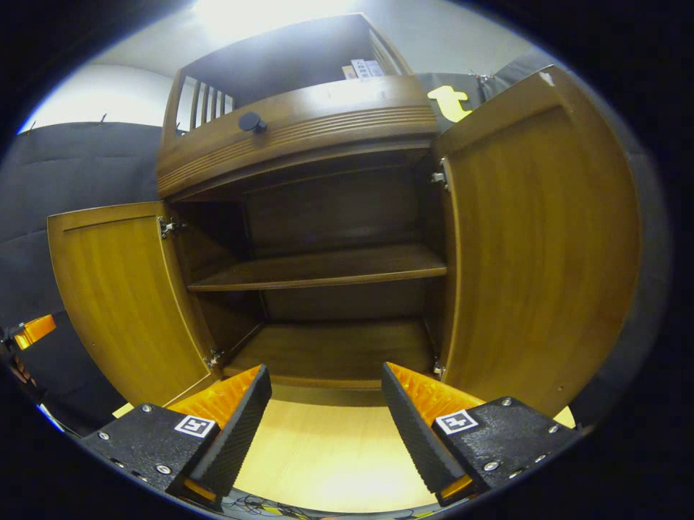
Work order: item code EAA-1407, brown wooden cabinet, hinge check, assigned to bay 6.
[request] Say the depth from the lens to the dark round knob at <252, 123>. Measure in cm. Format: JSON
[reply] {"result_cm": 28.6}
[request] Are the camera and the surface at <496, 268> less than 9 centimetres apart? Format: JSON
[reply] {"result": false}
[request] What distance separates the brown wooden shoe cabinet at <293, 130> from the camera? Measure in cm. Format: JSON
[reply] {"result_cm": 30.9}
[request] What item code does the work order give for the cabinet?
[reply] EAA-1407
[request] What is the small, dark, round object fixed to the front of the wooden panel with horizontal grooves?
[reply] It is a knob for pulling the drawer open.
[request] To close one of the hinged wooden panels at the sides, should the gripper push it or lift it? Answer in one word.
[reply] Push
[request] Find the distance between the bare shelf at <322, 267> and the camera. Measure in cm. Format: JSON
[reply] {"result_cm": 42.5}
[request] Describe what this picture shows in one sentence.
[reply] A two-fingered gripper with black and orange jaws faces a brown wooden cabinet whose two doors stand open, showing empty shelves inside.
